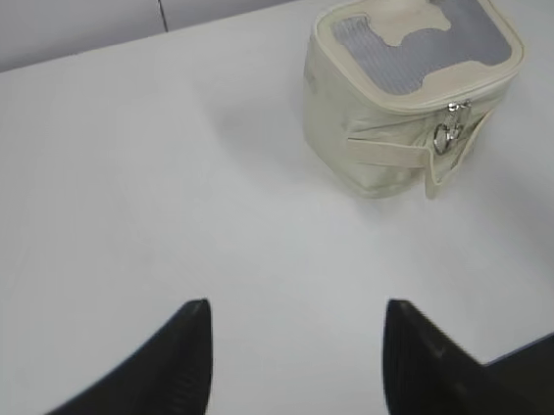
Along the camera's viewing axis, the spot at pixel column 484, row 351 is 0.411 m out.
Weighing the spot at pixel column 359, row 332 against the spot at pixel column 164, row 49 for camera distance, the nearer is the spot at pixel column 359, row 332.
The depth of the spot at pixel column 515, row 371 is 0.411 m.
In this image, the depth of the spot at pixel column 61, row 256 is roughly 0.480 m.
The spot at pixel column 274, row 134 has a depth from the camera of 0.571 m.
The distance of the spot at pixel column 61, row 256 from the spot at pixel column 526, row 408 is about 0.477 m.
The scene depth at the spot at pixel column 526, row 408 is 0.074 m.
Going straight from the spot at pixel column 515, row 371 to the spot at pixel column 484, row 351 covers 0.031 m.
